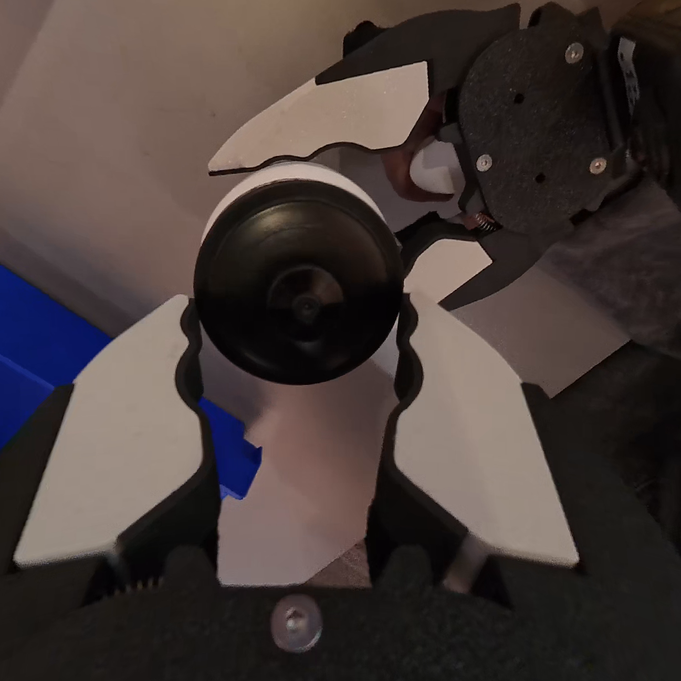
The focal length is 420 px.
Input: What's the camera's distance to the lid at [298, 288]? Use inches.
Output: 4.7
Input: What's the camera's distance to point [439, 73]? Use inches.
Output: 6.1
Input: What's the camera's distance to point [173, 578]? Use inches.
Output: 2.2
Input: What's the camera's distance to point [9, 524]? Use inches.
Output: 2.3
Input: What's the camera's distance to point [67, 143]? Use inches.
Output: 11.1
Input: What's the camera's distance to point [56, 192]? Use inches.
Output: 11.6
